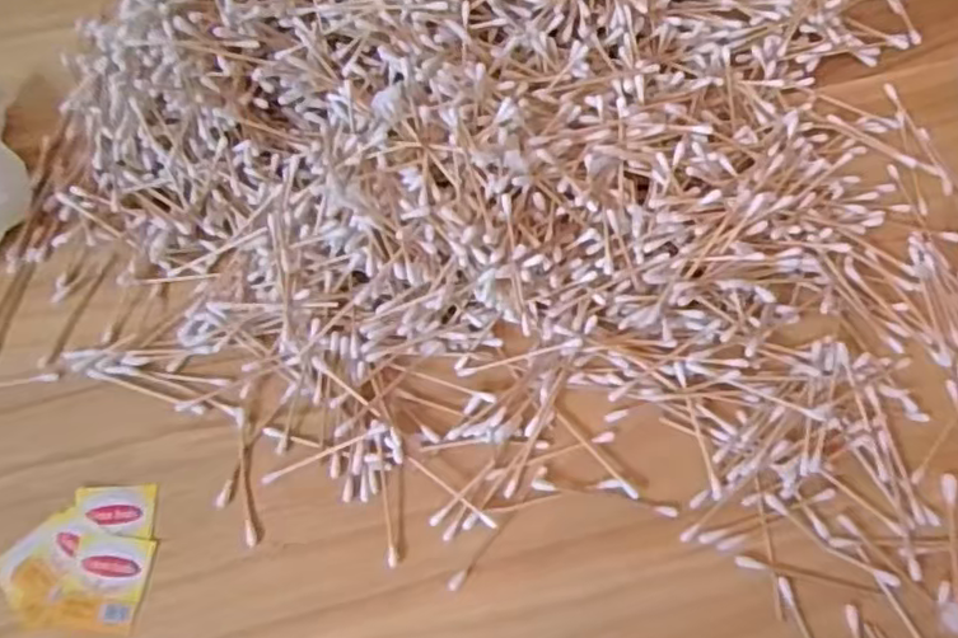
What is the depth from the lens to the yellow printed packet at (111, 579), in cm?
36.9
